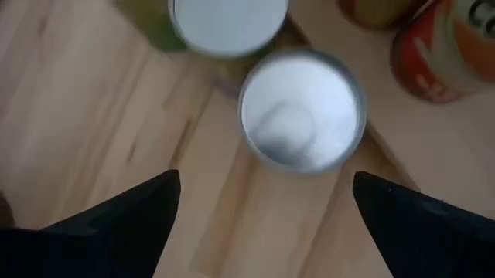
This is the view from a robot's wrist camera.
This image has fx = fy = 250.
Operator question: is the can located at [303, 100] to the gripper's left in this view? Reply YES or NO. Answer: NO
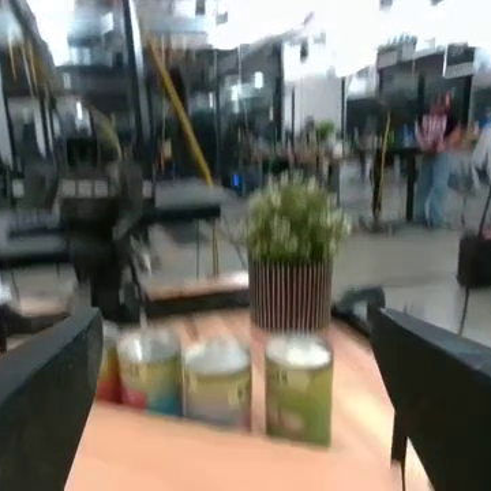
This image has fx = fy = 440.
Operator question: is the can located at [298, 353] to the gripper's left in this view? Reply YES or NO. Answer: NO
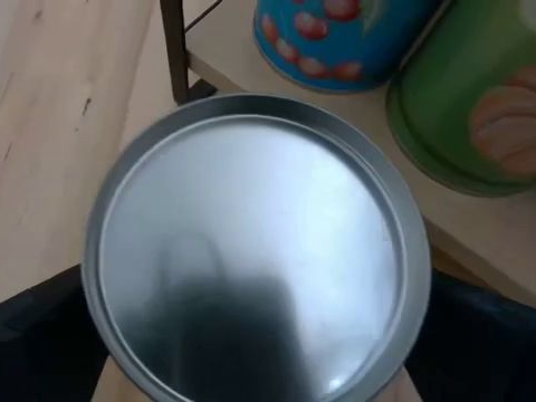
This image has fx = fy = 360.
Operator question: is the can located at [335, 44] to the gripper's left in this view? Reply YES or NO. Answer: NO
